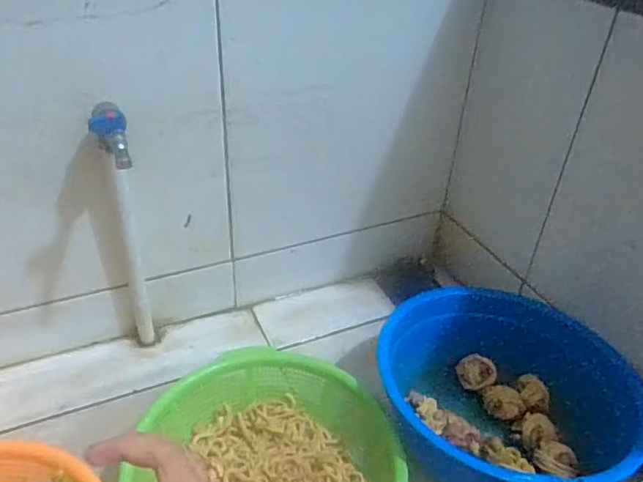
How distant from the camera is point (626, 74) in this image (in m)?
0.604

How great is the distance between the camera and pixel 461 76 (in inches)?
32.52

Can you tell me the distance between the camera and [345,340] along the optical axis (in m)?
0.849

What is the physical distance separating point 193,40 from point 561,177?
50.7cm

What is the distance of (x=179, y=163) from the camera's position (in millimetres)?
689

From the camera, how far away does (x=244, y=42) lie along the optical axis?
63.9 centimetres

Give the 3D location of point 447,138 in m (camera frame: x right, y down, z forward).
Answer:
(0.212, -0.173, 0.893)

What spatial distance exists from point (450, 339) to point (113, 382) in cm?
49.2

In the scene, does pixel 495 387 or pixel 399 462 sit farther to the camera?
pixel 495 387

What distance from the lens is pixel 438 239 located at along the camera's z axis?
3.175 ft

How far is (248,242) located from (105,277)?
0.212 m

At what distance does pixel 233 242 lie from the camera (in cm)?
81.5

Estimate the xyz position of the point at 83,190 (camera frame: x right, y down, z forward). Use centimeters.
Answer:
(-29.3, -6.3, 65.4)

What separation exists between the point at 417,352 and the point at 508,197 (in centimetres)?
28.1

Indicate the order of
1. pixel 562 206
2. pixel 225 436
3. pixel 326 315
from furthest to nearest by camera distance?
pixel 326 315, pixel 562 206, pixel 225 436

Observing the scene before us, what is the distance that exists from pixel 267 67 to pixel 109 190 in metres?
0.250

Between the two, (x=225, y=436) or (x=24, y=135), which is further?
(x=225, y=436)

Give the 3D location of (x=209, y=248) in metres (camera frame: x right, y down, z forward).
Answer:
(-0.169, 0.012, 0.797)

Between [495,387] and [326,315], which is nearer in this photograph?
[495,387]

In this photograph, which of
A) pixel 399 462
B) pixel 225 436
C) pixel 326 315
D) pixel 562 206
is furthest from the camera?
pixel 326 315

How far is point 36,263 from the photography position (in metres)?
0.698

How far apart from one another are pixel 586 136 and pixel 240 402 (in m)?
0.558

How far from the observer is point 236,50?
64.2cm
